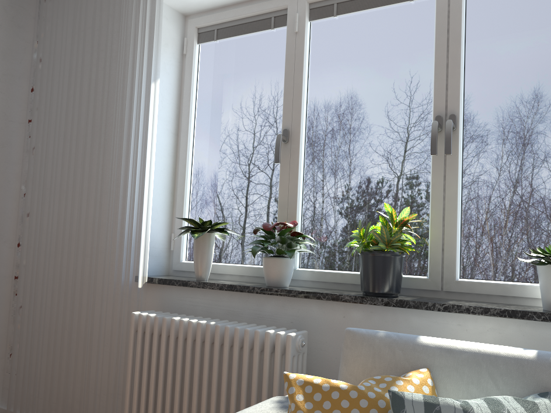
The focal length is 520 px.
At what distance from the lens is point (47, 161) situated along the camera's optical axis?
3.08 m

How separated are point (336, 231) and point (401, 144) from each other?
50cm

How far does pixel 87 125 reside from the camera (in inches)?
115

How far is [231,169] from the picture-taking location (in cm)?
281

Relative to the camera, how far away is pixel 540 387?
4.65 ft

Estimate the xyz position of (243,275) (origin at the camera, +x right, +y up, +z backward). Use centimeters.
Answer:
(-16, -36, -266)

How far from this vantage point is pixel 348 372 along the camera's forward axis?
171 cm

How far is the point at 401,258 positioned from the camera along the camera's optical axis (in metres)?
2.08

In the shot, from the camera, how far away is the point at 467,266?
214 centimetres

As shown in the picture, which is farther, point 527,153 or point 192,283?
point 192,283

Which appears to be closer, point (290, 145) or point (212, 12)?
point (290, 145)

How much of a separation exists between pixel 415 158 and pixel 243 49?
3.84 ft

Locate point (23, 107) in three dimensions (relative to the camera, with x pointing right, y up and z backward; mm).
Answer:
(-1621, 636, -3361)

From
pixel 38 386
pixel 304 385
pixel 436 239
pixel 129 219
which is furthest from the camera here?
pixel 38 386

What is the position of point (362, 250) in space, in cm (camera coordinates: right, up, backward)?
(36, -18, -211)

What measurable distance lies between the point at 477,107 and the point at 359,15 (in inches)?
29.5

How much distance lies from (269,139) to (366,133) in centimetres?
53

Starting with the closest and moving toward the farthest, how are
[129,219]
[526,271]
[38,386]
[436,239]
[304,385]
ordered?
1. [304,385]
2. [526,271]
3. [436,239]
4. [129,219]
5. [38,386]

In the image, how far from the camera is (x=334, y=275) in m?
2.39

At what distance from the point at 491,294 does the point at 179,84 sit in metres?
2.01

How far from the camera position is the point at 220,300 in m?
2.44

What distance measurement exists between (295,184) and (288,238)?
321 millimetres

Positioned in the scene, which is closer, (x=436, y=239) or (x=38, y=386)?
(x=436, y=239)
